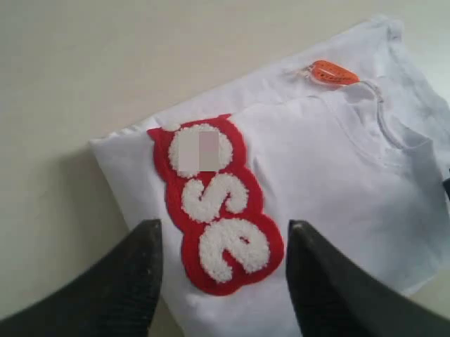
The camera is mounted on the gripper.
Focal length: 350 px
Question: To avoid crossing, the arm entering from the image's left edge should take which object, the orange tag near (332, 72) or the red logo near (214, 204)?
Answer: the red logo

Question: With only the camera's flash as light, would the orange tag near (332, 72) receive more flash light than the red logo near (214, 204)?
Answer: no

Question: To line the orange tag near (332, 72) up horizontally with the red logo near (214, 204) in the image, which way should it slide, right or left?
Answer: left

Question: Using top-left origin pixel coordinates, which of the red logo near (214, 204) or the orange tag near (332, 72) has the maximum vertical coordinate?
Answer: the red logo

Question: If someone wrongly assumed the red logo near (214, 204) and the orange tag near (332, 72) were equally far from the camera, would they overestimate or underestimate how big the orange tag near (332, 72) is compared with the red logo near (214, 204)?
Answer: underestimate

